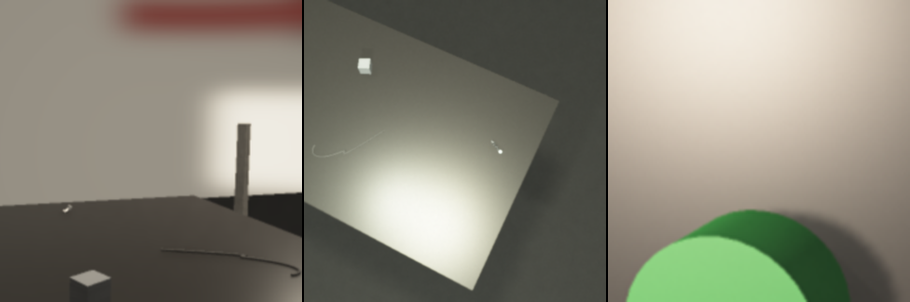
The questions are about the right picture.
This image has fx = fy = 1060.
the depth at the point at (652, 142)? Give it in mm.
The point at (652, 142) sits about 262 mm away.
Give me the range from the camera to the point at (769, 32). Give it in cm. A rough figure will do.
Roughly 25 cm from the viewpoint.
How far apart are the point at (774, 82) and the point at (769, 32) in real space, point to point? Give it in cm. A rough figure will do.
I'd say 1 cm.
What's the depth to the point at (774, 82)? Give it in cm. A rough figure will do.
Estimated at 25 cm.
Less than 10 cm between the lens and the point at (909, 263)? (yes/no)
no
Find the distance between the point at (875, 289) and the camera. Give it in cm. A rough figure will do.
25 cm or so.
